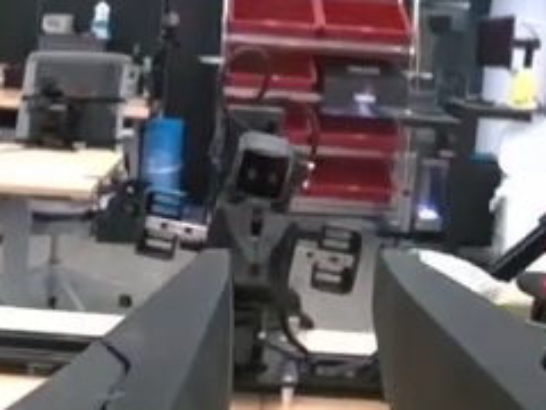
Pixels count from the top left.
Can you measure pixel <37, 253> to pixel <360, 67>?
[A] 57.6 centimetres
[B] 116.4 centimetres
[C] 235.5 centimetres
[C]

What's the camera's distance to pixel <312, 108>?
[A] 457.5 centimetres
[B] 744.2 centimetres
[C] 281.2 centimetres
[A]

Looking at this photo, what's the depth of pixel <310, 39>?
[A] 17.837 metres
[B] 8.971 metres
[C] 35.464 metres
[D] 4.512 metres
[D]

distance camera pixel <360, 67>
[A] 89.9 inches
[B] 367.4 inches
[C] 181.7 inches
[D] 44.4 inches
[C]

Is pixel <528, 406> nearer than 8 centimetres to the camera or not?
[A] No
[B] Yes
[B]

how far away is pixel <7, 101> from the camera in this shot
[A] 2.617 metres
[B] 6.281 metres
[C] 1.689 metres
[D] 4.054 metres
[D]

